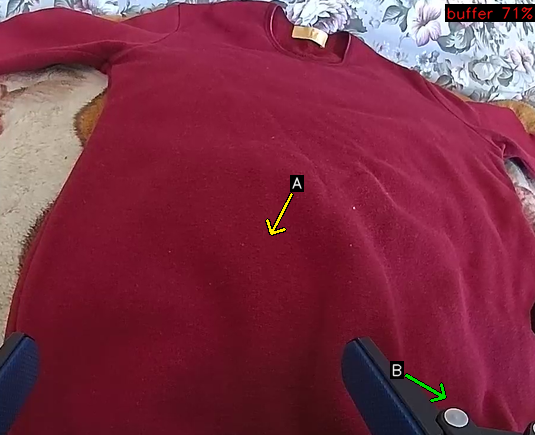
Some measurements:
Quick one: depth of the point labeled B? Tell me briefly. Roughly 14.7 centimetres.
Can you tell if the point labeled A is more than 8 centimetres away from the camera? yes
